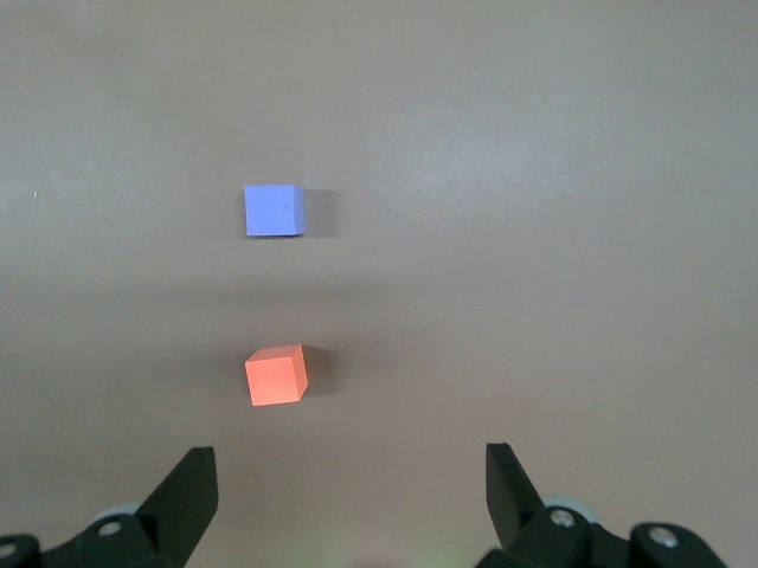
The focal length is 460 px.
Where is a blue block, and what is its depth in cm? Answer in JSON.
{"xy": [275, 207], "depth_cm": 55.1}
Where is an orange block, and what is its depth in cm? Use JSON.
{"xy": [277, 378], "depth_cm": 58.3}
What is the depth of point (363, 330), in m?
0.63
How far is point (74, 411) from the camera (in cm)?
66.4
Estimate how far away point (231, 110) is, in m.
0.59
